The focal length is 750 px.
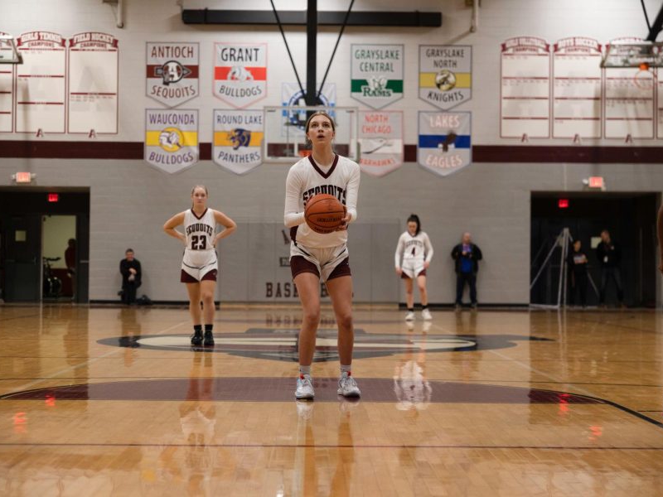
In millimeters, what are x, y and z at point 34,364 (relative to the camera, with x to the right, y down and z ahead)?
(-2602, 1013, 6520)

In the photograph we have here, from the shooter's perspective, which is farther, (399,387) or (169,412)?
(399,387)

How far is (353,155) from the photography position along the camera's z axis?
16302mm

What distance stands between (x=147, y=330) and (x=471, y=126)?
1103 centimetres

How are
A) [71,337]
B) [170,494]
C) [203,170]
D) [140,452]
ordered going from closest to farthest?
[170,494] < [140,452] < [71,337] < [203,170]

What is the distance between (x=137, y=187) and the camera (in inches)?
740

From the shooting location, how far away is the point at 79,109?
18.6 meters

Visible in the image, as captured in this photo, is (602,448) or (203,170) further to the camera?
(203,170)

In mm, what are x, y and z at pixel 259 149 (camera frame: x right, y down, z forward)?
(-1798, -2484, 18719)

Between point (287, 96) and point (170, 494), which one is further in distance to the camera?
point (287, 96)

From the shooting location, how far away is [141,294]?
18.7m

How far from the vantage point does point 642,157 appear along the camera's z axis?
1890 centimetres

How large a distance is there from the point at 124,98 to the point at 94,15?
225 centimetres

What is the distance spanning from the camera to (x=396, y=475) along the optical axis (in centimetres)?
298

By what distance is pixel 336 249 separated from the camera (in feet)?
16.4

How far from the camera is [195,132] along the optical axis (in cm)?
1874

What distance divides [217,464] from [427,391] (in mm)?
2361

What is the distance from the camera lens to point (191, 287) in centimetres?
843

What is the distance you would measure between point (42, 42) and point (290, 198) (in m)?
16.1

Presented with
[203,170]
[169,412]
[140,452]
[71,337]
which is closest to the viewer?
[140,452]

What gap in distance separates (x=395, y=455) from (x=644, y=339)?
7.70 m

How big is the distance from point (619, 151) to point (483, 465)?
1743 cm

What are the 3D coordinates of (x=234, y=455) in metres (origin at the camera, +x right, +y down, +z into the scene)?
(-0.43, 0.91, 3.26)
